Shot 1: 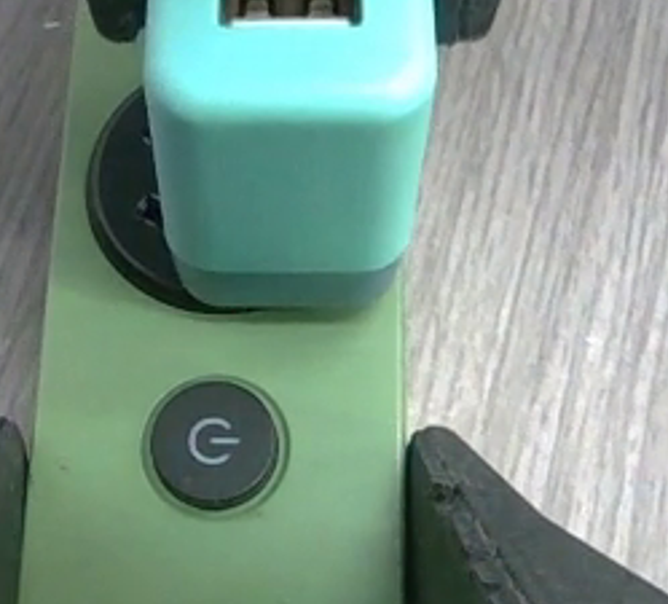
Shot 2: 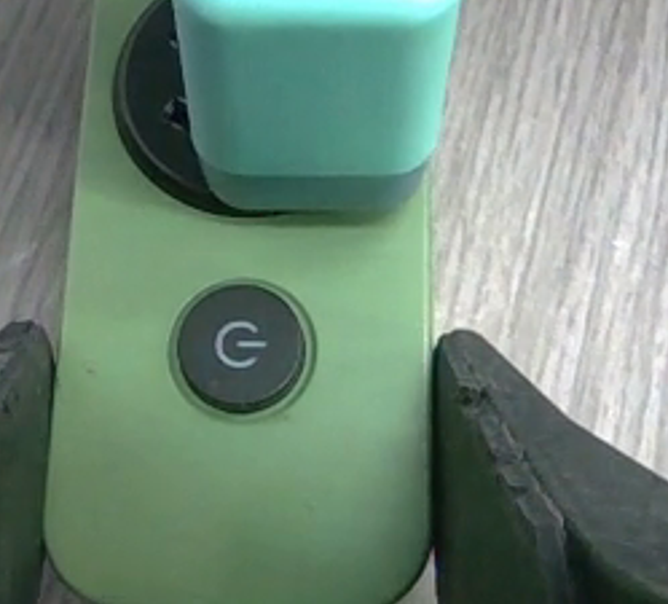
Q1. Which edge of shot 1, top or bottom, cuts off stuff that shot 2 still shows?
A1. bottom

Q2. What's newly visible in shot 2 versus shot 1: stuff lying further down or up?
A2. down

